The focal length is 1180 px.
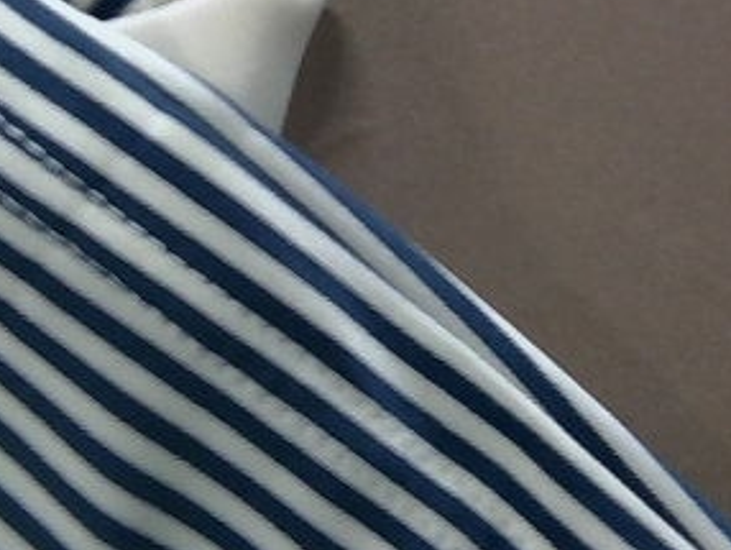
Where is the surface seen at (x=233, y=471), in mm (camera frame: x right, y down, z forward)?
(-16, 23, 141)

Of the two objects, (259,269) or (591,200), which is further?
(591,200)

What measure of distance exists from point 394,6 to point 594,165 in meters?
0.034

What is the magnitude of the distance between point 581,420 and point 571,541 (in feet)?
0.047

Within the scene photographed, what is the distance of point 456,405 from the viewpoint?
0.144 meters

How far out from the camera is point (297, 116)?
0.513 feet

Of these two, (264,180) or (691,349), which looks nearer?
(264,180)

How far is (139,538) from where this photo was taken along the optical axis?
140 mm

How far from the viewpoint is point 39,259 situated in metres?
0.138

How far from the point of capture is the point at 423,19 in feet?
0.520

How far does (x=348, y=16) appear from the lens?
0.516 feet

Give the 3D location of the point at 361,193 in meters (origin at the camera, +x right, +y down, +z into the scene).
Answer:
(-0.001, -0.011, 0.157)

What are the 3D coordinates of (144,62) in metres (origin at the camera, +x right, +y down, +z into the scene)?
(-0.026, -0.025, 0.137)

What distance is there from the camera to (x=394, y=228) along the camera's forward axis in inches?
6.17

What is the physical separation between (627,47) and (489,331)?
0.149 ft

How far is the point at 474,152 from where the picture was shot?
158mm

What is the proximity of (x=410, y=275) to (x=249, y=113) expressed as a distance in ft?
0.091

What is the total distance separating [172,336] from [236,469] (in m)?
0.017

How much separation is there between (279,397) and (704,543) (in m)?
0.056

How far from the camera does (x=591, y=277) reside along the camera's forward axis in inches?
6.26

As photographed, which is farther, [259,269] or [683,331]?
[683,331]
